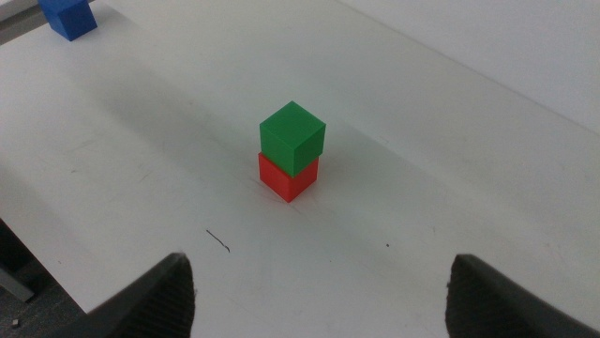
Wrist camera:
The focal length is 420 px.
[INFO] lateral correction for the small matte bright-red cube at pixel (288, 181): left
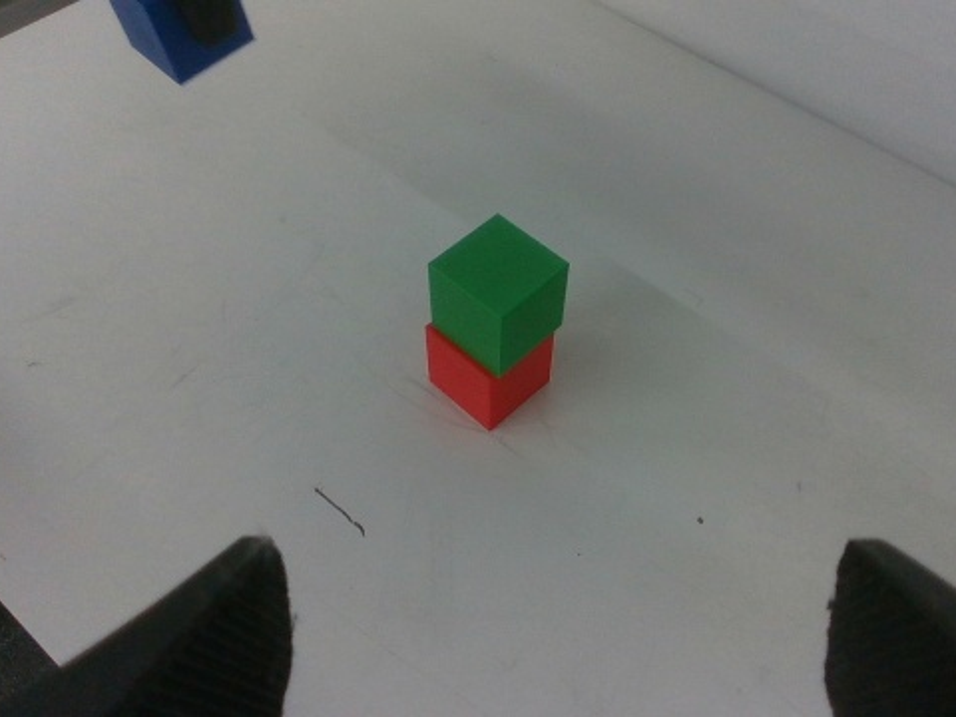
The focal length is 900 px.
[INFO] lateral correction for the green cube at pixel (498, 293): left
